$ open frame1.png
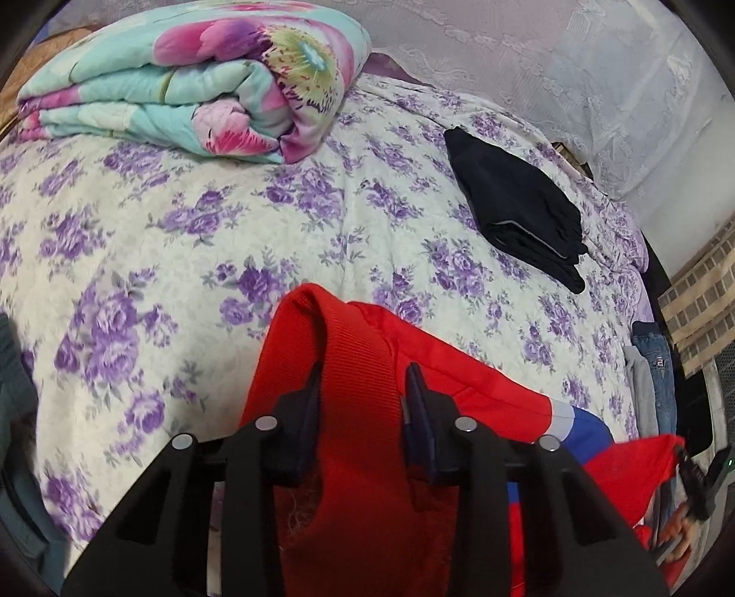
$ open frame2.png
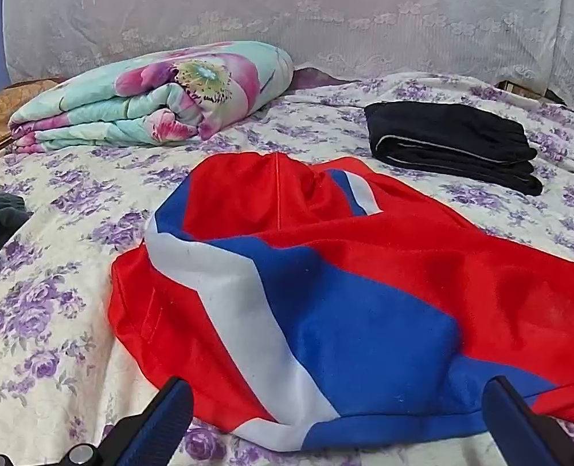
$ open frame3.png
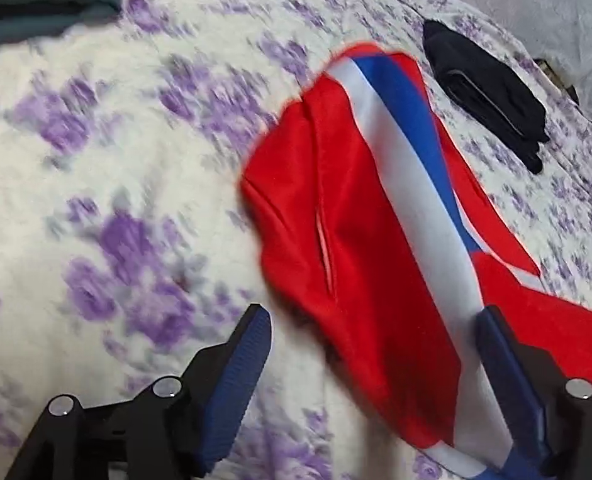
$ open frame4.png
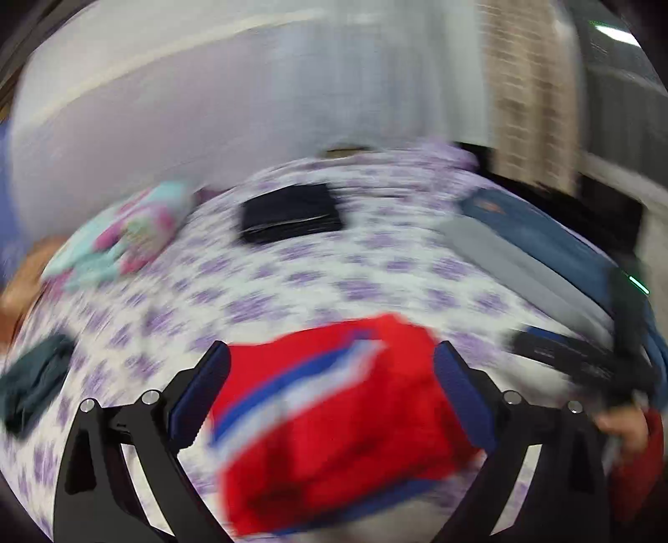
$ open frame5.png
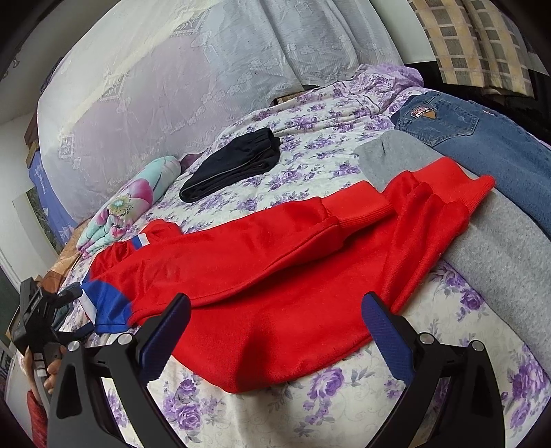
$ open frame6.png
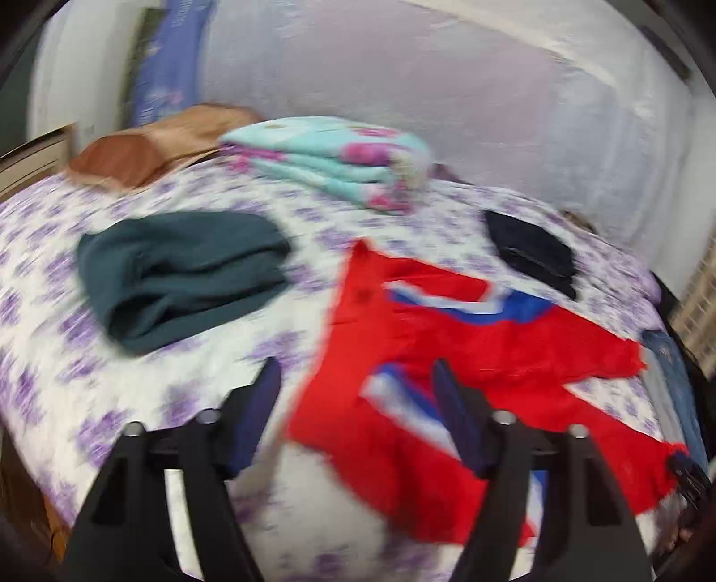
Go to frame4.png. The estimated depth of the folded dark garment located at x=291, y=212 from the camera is 56.8 cm.
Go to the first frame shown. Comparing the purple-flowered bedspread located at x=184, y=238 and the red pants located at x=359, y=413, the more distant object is the purple-flowered bedspread.
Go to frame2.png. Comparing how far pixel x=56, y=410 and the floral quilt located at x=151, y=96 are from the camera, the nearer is pixel x=56, y=410.
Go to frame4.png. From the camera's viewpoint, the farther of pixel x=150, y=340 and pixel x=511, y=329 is pixel x=150, y=340.
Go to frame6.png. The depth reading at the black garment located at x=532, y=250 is 51.3 cm.
